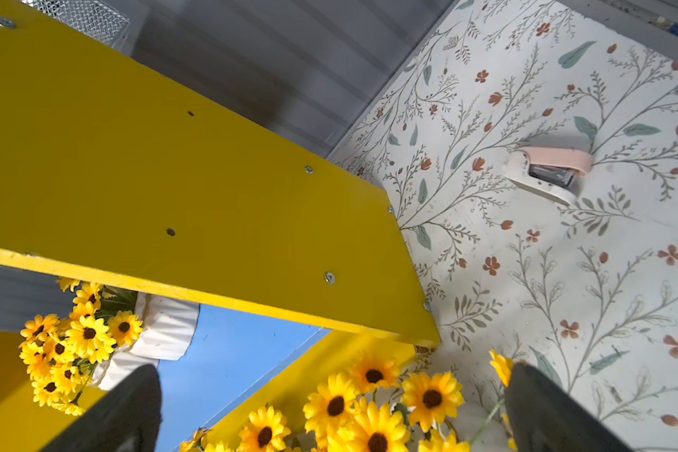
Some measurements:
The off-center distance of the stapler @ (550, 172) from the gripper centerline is 18 cm to the right.
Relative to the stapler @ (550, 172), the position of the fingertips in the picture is lower.
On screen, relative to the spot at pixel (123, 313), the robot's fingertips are lower.
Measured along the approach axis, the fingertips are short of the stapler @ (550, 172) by 22 cm.
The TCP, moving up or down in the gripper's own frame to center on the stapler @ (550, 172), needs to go 4 cm down.
